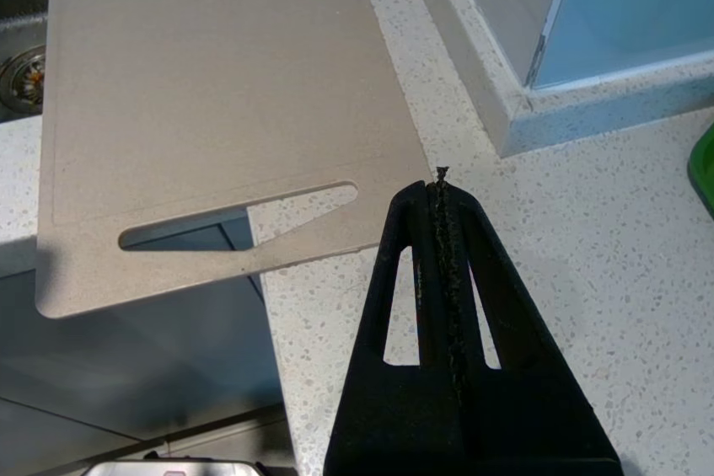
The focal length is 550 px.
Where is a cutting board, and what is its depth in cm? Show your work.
Location: (223, 105)
Edges: (43, 125), (385, 47)
Size in pixels = sqrt((385 - 43)**2 + (125 - 47)**2) = 351 px
Physical size ~ 24.8 cm
Distance from the camera = focal length * physical size / size in pixels = 550 * 24.8 / 351 = 38.9 cm
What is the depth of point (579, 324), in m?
0.30
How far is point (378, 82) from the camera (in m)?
0.39
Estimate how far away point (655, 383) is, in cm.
28.9
